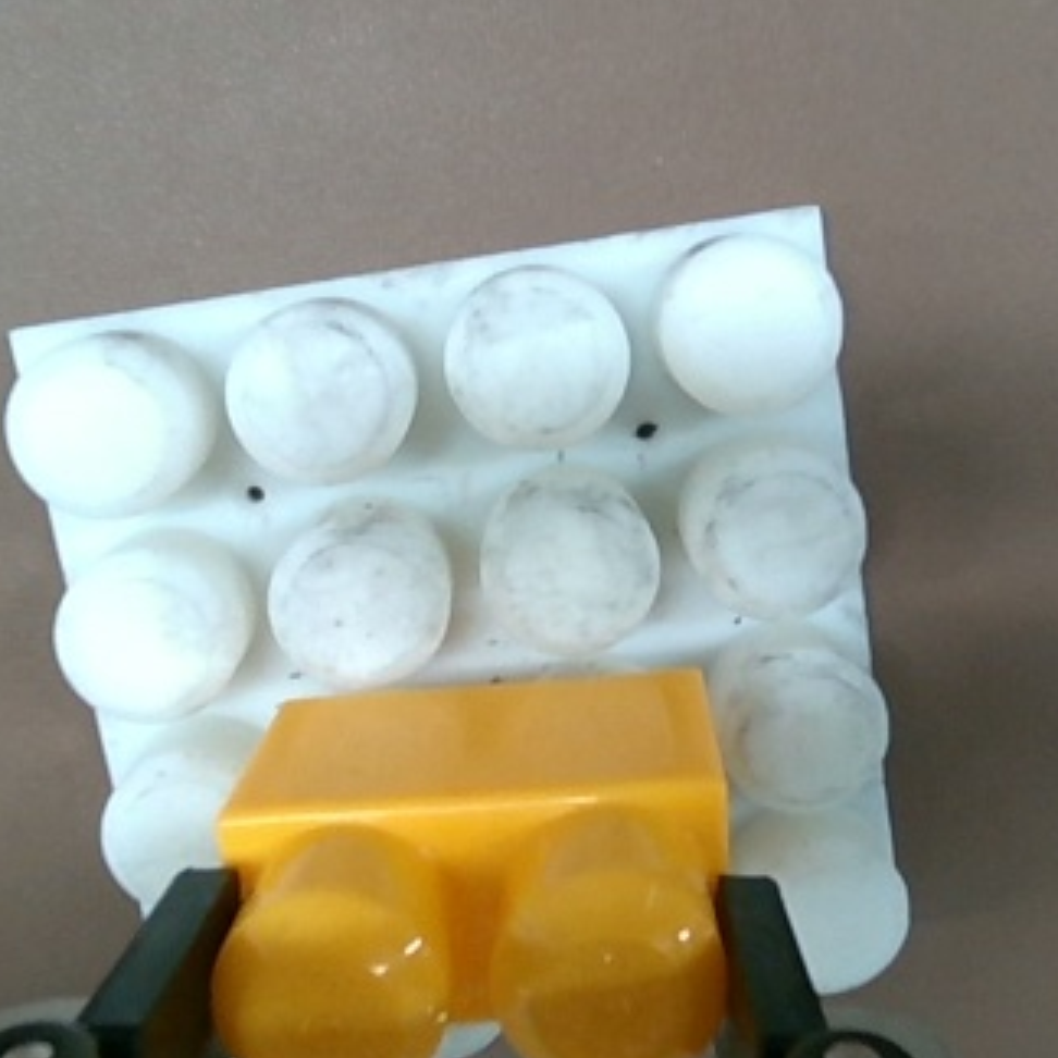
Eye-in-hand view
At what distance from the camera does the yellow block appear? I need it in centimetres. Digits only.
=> 15.4
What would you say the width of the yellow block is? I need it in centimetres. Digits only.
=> 5.5
